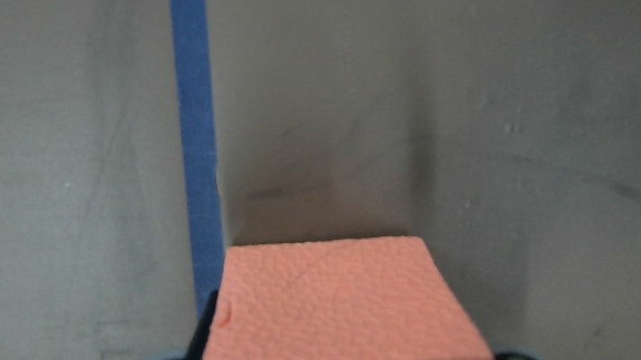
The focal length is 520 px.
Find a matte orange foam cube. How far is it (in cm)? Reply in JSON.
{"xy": [342, 317], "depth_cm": 11.7}
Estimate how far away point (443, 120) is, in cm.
15.3
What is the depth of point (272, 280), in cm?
13.5
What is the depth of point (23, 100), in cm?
14.9
